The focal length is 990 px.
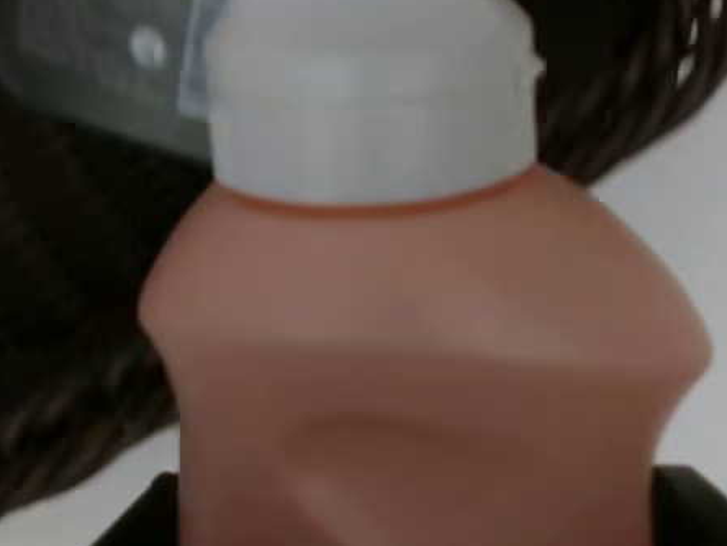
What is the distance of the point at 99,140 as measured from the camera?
261mm

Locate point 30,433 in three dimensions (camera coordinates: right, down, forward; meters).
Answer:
(-0.056, 0.027, 0.170)

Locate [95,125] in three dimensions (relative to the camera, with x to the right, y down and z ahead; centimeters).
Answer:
(-5.6, -3.1, 21.1)

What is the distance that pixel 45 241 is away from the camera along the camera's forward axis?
10.40 inches

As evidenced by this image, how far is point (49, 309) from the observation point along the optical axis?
0.264m

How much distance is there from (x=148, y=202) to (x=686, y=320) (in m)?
0.143

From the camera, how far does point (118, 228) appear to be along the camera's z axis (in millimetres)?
263

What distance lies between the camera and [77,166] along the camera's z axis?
0.263 meters

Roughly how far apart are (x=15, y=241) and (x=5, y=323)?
22 millimetres

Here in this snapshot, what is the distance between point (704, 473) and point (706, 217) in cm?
6.6

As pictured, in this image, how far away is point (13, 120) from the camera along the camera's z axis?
10.35 inches

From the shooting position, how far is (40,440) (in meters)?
0.170

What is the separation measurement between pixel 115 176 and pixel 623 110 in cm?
14.3

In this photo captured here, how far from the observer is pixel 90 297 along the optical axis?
26.4cm

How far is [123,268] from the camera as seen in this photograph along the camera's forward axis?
0.262m

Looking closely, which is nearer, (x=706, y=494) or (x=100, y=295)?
(x=706, y=494)

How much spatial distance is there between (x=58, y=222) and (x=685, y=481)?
19.4cm

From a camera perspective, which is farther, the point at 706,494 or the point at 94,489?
the point at 94,489

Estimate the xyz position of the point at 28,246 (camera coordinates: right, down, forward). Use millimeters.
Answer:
(-87, -7, 265)
